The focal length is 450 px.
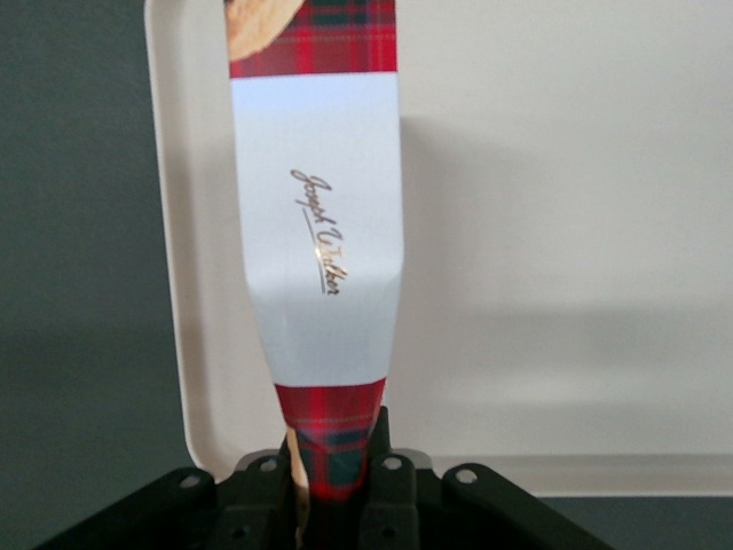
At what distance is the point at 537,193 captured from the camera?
22.3 cm

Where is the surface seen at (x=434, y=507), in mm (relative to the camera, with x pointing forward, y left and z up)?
(106, -15, -54)

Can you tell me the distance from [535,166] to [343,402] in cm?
16.8

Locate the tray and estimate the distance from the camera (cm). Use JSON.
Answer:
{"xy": [550, 229], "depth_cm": 22.6}

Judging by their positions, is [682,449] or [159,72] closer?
[159,72]

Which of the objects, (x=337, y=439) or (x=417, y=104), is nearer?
(x=337, y=439)

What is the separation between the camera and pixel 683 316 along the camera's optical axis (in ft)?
0.76

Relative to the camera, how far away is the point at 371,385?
0.11 metres

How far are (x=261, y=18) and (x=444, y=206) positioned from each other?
0.15 m

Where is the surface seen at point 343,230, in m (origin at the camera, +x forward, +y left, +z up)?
(0.098, 0.006, 0.011)

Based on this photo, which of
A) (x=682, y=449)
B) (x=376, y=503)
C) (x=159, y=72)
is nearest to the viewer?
(x=376, y=503)

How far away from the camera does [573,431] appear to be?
24.4 centimetres

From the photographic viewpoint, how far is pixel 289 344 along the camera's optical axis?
0.10 meters

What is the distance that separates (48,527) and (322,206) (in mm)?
291

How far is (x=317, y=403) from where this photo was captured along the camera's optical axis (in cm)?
10.6

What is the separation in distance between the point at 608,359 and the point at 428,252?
11.3 cm

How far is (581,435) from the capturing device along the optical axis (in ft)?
0.80

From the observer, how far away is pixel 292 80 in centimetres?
9.3

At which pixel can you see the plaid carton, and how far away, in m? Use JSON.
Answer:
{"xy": [317, 229], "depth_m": 0.098}
